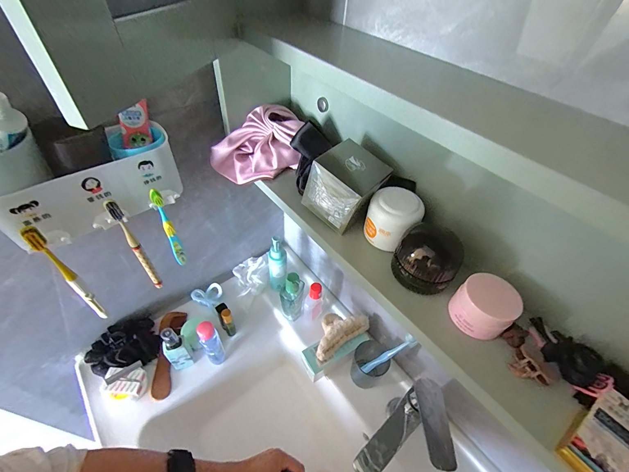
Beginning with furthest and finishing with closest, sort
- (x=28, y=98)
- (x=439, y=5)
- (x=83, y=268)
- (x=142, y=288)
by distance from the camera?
(x=142, y=288), (x=83, y=268), (x=28, y=98), (x=439, y=5)

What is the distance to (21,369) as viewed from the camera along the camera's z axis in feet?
1.66

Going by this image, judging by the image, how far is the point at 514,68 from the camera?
243 mm

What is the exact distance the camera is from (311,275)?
0.72 metres

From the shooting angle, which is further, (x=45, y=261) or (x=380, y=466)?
(x=45, y=261)

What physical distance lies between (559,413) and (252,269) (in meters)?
0.57

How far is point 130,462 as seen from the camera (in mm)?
332

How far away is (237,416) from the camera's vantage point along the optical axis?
61.2 centimetres

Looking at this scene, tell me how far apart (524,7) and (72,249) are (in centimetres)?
60.1

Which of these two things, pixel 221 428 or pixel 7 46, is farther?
pixel 221 428

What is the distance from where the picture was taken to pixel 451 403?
514 millimetres

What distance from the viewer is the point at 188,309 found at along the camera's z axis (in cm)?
64.7

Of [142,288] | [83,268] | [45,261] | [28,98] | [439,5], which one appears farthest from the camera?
[142,288]

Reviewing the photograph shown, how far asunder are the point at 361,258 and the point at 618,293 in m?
0.23

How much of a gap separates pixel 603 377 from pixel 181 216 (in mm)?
576

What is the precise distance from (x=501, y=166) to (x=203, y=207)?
19.00 inches

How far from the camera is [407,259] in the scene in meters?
0.30

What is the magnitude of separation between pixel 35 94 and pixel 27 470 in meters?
0.39

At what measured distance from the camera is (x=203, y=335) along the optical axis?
508 mm

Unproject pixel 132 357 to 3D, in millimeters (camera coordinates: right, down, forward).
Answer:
(-337, 225, 546)

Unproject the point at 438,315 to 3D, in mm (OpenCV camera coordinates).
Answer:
(135, 87, 323)

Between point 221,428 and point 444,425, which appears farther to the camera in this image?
point 221,428

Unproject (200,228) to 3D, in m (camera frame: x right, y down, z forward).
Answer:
(-0.222, -0.015, 0.573)
